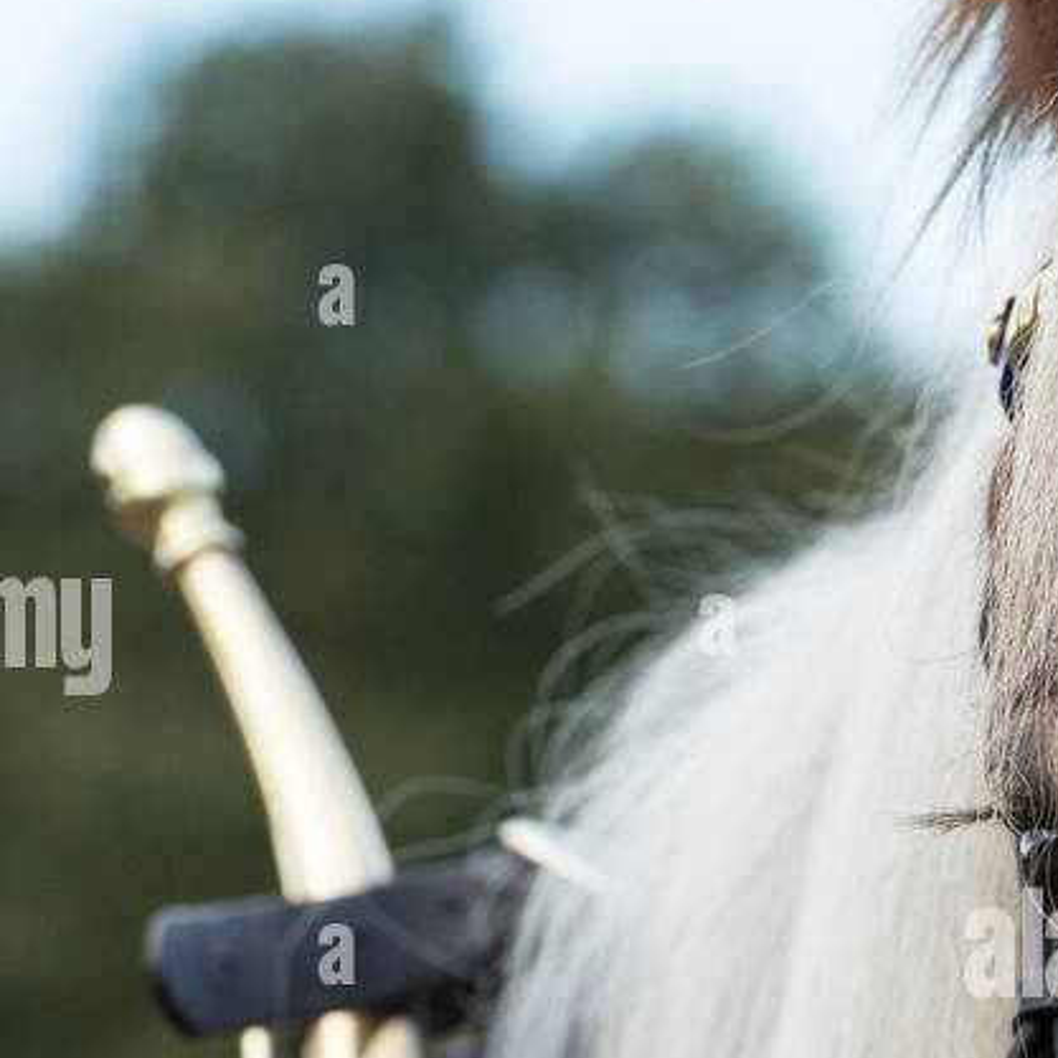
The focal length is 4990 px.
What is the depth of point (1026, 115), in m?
1.253
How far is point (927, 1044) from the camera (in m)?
1.280
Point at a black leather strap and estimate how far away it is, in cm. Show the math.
Pixel: (341, 950)
Edge pixels: (153, 983), (516, 919)
Apparent span = sqrt((516 - 153)**2 + (983 - 919)**2) = 369 px
Real span ~ 11.4 cm
Depth = focal length * real span / apparent span = 4990 * 11.4 / 369 = 154.2 cm
